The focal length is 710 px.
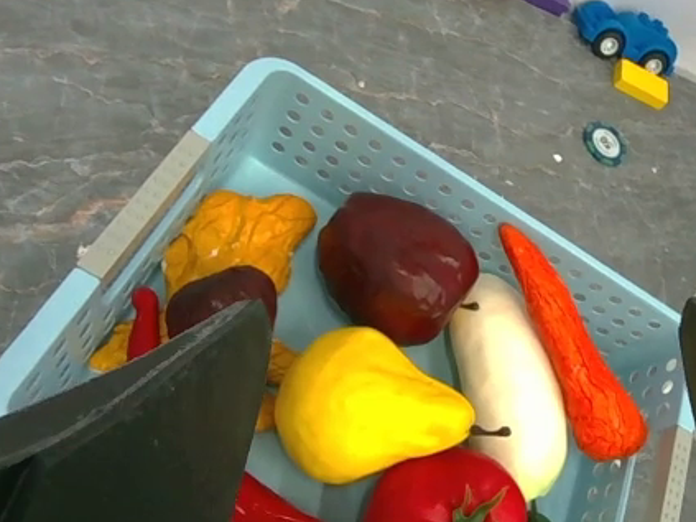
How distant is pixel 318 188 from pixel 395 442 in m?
0.165

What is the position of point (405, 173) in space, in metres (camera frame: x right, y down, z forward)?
(0.032, -0.048, 0.386)

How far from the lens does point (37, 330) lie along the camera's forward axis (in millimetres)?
285

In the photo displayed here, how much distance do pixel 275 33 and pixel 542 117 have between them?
0.206 m

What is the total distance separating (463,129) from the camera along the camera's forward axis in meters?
0.500

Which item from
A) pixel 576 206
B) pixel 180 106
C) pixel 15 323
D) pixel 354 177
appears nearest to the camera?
pixel 15 323

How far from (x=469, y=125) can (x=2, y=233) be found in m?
0.292

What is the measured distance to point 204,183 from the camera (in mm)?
376

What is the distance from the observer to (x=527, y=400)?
14.55 inches

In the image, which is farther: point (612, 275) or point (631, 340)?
point (631, 340)

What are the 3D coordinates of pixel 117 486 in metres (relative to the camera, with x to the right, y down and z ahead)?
(-0.028, 0.028, 0.096)

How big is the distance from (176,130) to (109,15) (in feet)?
0.275

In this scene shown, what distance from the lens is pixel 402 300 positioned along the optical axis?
364 millimetres

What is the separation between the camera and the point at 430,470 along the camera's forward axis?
333 mm

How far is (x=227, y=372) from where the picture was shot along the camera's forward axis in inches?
5.19

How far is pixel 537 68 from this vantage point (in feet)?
1.805

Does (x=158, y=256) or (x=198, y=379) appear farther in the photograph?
(x=158, y=256)
